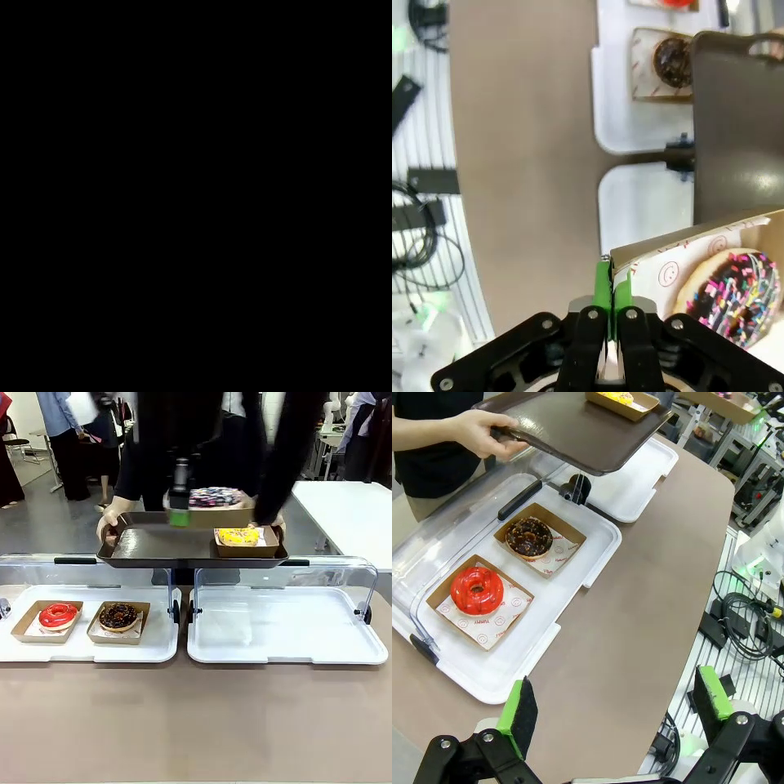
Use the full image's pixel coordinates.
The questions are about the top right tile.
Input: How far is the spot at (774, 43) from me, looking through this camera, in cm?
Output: About 30.5 cm.
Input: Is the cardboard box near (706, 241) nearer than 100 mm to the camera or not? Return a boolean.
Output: False
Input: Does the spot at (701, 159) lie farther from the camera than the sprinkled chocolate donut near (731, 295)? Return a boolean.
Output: True
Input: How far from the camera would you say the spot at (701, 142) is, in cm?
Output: About 31.2 cm.
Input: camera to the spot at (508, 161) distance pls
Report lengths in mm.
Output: About 498 mm.
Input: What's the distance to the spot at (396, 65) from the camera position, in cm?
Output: About 52.2 cm.
